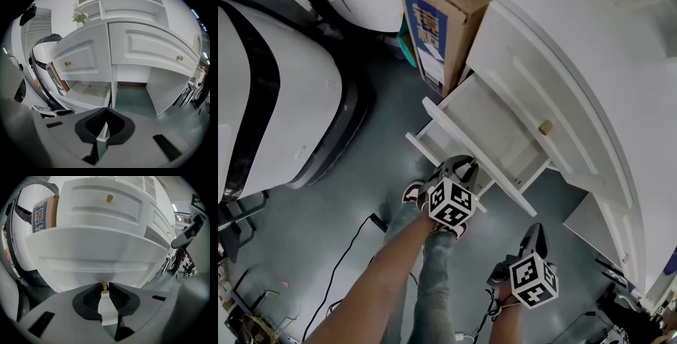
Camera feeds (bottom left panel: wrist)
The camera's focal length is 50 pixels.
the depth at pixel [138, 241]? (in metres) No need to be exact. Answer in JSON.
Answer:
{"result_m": 0.08}
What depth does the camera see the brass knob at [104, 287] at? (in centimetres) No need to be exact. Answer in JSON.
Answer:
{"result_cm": 10}
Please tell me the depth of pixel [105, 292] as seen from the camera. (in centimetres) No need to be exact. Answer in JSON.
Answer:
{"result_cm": 10}
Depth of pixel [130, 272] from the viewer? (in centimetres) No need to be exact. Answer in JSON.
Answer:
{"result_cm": 11}
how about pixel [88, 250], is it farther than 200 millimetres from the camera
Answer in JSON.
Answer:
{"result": false}
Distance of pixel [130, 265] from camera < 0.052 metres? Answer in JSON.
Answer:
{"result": false}
